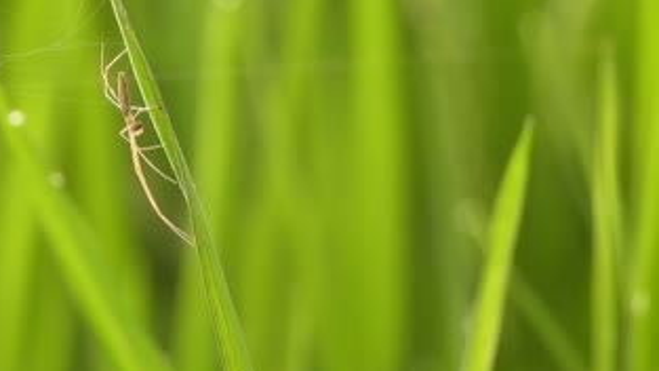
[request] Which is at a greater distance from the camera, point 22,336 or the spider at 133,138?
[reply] Point 22,336
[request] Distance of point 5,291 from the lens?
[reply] About 35.2 cm
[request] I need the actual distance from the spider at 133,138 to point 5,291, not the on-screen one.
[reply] About 8.6 cm
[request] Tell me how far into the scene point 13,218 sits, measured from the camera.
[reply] About 35.5 cm
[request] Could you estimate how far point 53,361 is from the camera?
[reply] About 35.5 cm
